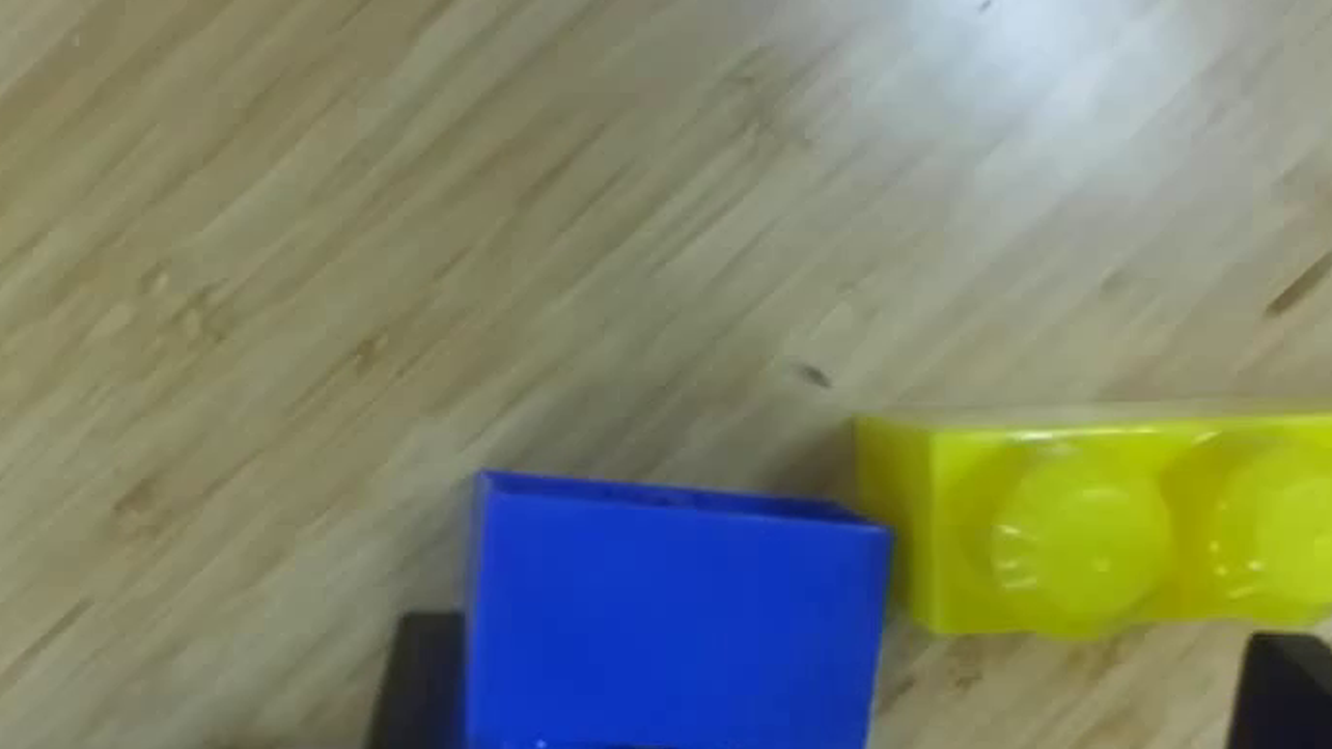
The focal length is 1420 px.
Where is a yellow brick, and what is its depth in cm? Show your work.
Location: (1184, 522)
Edges: (1219, 418), (1225, 621)
Apparent size = √((1225 - 1219)² + (621 - 418)²) = 203 px
True size ≈ 3.1 cm
Distance = focal length × true size / apparent size = 1420 × 3.1 / 203 = 21.7 cm
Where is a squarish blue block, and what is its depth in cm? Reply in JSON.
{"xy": [682, 622], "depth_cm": 21.6}
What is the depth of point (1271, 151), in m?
0.25
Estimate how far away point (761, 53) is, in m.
0.24
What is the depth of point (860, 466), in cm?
24.4
